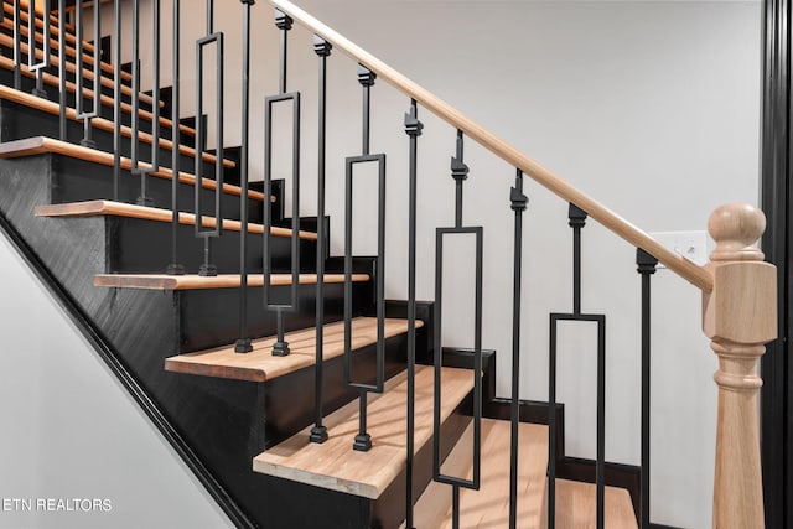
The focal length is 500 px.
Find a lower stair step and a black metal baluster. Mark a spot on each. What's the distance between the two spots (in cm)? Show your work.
Lower stair step: pixel (281, 364), depth ≈ 111.3 cm
Black metal baluster: pixel (320, 243), depth ≈ 117.9 cm
Difference in the image plane ≈ 28.6 cm
Depth difference = 117.9 - 111.3 = 6.6 cm
Total distance = √(difference in the image plane² + depth difference²) = √(28.6² + 6.6²) = 29.4 cm
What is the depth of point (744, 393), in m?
0.902
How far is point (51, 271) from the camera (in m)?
1.292
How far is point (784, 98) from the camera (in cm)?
153.8
